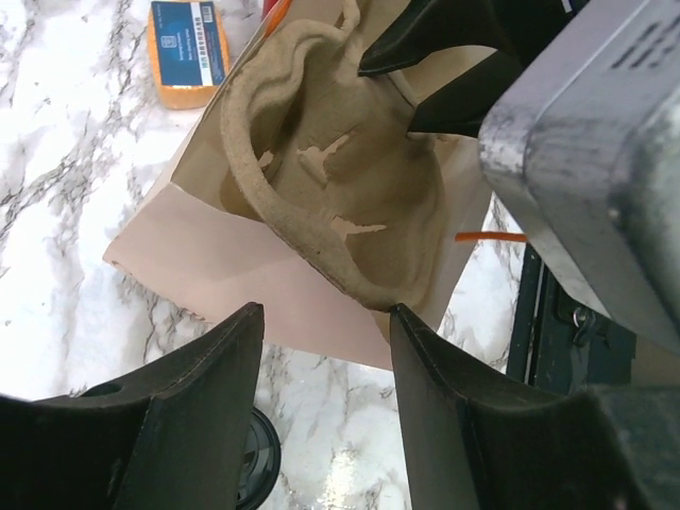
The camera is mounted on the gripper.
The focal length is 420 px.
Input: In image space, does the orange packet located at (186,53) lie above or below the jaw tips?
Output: The orange packet located at (186,53) appears above the jaw tips in the image.
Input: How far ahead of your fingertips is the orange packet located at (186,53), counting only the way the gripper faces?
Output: Around 0.336 m forward.
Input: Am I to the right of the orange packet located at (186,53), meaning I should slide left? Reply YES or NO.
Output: YES
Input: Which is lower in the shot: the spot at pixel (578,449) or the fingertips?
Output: The spot at pixel (578,449) is lower in the shot.
